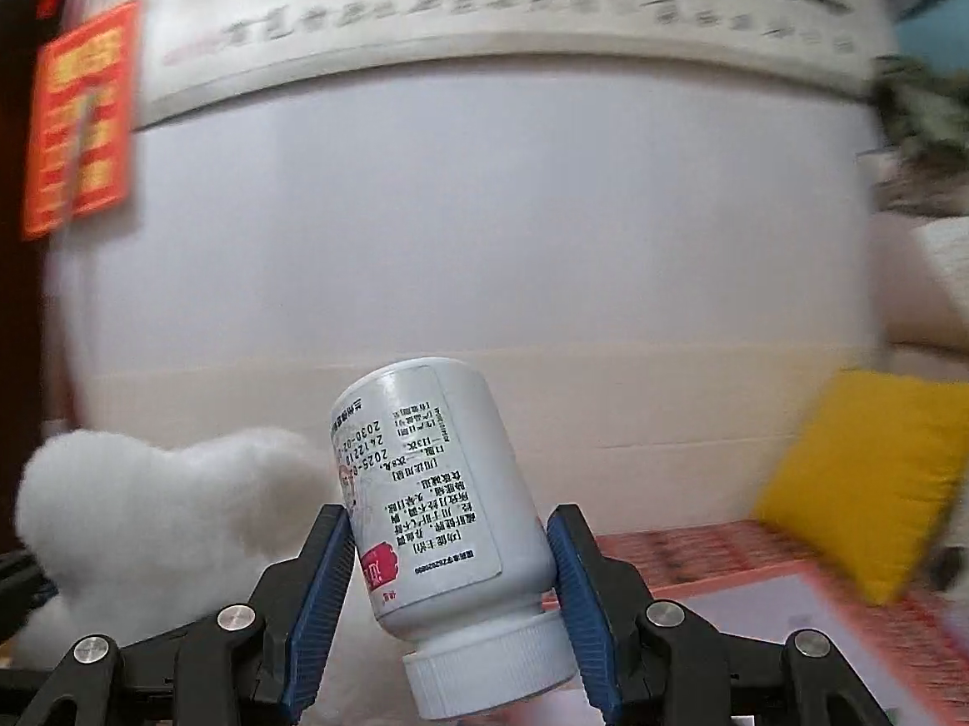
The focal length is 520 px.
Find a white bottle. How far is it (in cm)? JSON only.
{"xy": [451, 539], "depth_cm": 9.9}
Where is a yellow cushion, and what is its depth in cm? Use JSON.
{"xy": [871, 471], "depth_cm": 64.3}
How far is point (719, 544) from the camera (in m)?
0.793
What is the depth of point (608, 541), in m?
0.858
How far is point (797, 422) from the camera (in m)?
0.868
